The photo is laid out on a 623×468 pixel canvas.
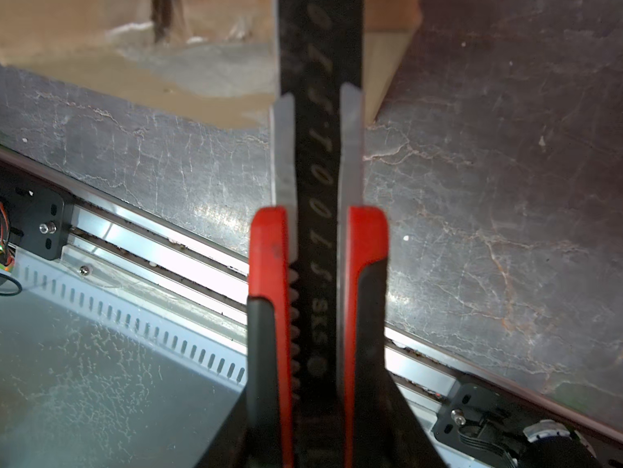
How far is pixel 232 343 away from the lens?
0.946 feet

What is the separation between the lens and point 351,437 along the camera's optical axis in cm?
6.1

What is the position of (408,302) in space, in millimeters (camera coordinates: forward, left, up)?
(257, -90, -59)

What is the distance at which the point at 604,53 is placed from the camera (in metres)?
0.198

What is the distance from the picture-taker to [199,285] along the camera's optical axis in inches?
11.30

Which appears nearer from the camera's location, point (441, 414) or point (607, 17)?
point (607, 17)

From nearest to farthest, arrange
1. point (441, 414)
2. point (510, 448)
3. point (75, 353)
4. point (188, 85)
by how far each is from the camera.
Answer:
point (188, 85) < point (510, 448) < point (441, 414) < point (75, 353)

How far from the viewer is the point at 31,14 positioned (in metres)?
0.082

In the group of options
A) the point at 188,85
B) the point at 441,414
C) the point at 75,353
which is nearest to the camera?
the point at 188,85

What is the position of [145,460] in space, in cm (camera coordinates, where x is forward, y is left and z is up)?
(33.4, 19.6, -25.0)

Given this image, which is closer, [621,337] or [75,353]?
[621,337]

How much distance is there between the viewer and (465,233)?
9.35 inches

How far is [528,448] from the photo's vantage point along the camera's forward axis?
22.1 cm

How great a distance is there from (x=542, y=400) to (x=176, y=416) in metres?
0.372

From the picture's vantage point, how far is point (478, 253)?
24.0 centimetres

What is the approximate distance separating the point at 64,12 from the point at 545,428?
1.185ft

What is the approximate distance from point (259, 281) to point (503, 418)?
30.0 cm

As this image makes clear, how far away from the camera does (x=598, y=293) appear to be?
234 mm

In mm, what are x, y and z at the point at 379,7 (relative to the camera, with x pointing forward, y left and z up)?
(70, -18, 54)

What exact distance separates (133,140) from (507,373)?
409 millimetres

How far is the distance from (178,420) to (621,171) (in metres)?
0.471

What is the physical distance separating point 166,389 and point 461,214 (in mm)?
345

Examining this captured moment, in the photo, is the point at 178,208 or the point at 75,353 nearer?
the point at 178,208
